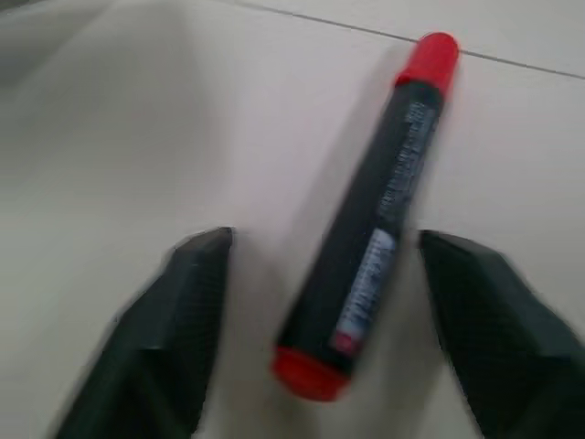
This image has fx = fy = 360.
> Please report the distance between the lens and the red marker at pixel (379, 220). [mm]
Close to 90 millimetres.
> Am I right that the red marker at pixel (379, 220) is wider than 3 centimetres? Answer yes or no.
No
